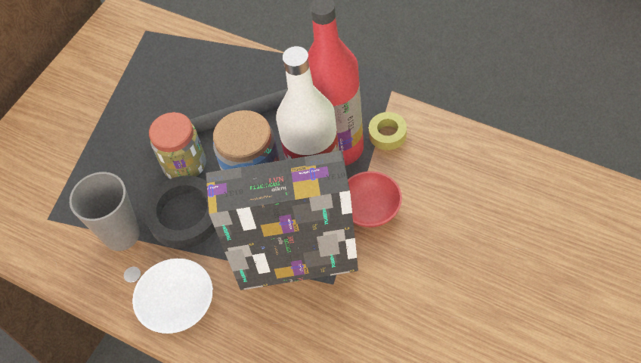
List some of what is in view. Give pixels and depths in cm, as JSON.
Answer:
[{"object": "cup", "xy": [100, 203], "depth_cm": 114.8}]

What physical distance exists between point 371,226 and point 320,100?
0.22 meters

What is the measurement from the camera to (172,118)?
3.826ft

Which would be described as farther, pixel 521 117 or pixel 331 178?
pixel 521 117

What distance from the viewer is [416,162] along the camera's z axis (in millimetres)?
1202

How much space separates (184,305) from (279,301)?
13.1cm

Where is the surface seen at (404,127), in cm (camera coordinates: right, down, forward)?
(12.8, -8.2, 121.4)

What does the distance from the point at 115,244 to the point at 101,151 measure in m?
0.19

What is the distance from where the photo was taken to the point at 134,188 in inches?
48.06

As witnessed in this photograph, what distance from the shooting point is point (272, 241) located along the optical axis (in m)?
1.01

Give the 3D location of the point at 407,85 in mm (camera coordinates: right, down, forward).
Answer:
(255, -284, 2357)

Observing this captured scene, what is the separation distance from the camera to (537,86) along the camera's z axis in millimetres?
2313

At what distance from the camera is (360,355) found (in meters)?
1.05

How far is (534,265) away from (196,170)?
50.9cm

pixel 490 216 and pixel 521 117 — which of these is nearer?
pixel 490 216

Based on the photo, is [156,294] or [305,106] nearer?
[305,106]

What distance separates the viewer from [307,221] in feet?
3.21

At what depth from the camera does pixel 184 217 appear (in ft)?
3.89
